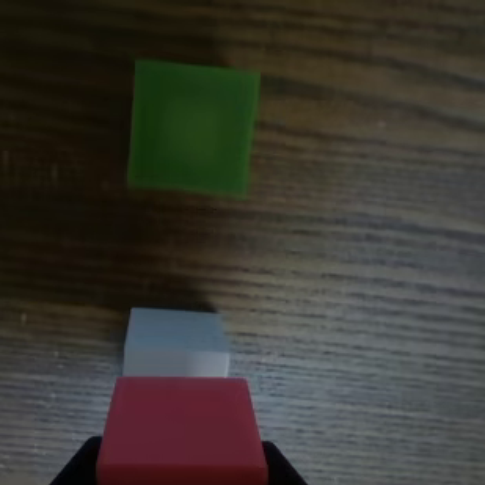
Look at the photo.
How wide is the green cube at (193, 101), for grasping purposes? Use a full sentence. The green cube at (193, 101) has a width of 2.5 cm.
